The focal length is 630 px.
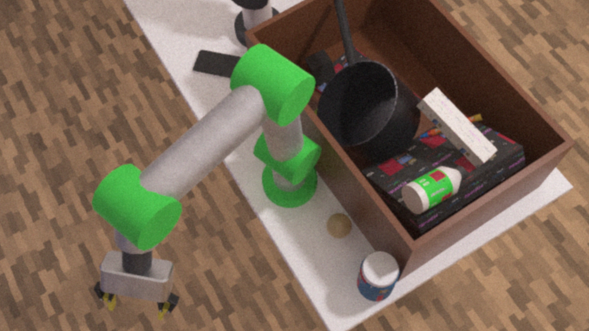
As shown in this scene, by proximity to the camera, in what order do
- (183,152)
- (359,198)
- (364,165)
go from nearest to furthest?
(183,152), (359,198), (364,165)

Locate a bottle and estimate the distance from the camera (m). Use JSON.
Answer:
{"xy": [433, 188], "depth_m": 1.214}

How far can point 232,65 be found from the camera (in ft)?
5.23

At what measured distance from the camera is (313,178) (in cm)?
142.7

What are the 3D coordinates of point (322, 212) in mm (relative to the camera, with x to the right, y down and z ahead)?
(63, 107, 1428)

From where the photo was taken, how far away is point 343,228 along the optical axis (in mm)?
1356

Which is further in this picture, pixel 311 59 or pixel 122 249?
pixel 311 59

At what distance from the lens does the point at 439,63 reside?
4.954ft

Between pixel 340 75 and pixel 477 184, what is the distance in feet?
1.25

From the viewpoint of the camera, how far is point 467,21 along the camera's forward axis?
8.504 ft

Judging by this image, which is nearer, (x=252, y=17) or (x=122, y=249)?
(x=122, y=249)

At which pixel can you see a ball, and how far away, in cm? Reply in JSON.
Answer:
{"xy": [338, 225], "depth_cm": 135.5}

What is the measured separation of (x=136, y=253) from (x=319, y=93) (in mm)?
704

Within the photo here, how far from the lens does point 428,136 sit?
1.43 meters

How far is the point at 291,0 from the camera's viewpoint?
1689 mm

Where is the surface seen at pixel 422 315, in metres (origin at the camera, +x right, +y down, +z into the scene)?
(0.425, 0.498, 2.088)

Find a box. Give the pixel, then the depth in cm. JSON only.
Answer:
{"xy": [456, 127], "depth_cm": 129.1}

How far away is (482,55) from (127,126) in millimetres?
1511

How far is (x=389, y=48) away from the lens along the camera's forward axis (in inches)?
63.42

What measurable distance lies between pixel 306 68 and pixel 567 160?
1229mm

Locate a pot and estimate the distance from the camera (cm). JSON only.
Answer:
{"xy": [367, 105], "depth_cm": 146.5}
